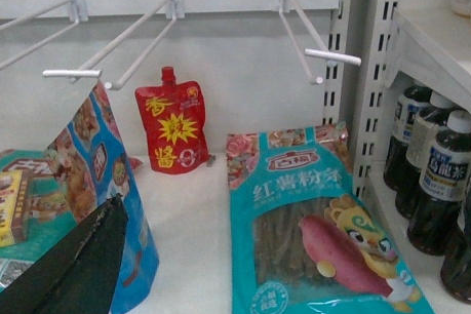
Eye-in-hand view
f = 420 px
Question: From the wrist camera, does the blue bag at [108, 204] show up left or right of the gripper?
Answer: Easy: left.

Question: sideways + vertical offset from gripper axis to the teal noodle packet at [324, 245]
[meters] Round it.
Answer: You'd move 0.07m to the right and 0.28m down.

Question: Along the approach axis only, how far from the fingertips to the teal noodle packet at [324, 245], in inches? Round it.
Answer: I'd say 10in.

